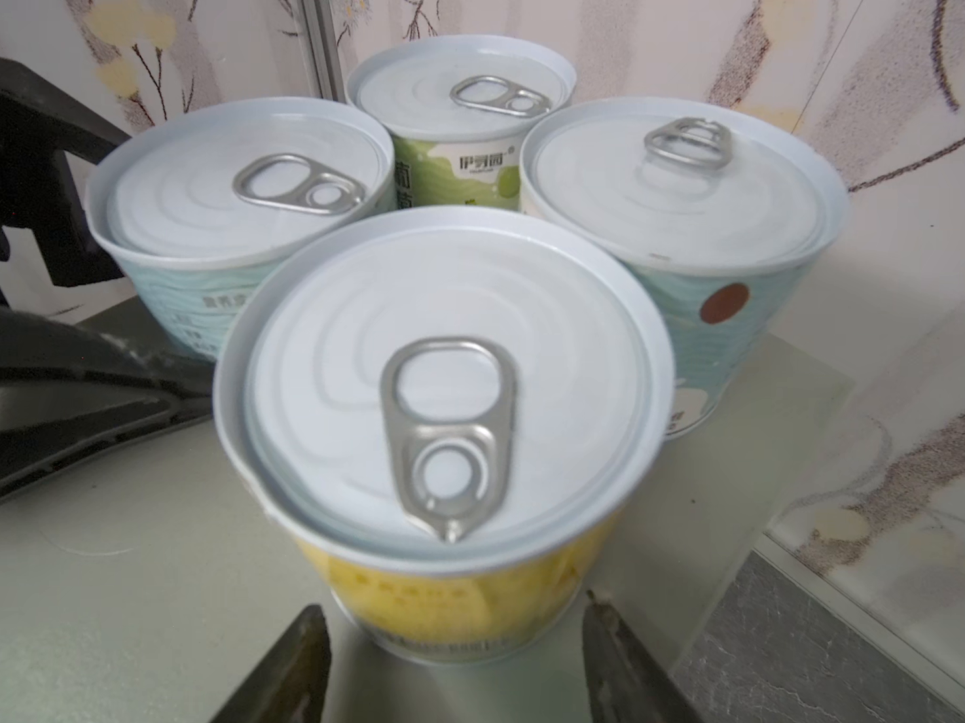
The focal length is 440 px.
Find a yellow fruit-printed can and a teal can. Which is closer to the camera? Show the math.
Yellow fruit-printed can: pixel (443, 374), depth: about 7.6 cm
Teal can: pixel (709, 200), depth: about 10.5 cm
Compare the depths: 7.6 < 10.5
Closer to the camera: yellow fruit-printed can
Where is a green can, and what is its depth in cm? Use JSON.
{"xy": [460, 93], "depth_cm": 14.7}
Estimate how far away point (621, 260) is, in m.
0.09
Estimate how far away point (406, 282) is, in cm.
9.1
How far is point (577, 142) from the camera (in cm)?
12.3
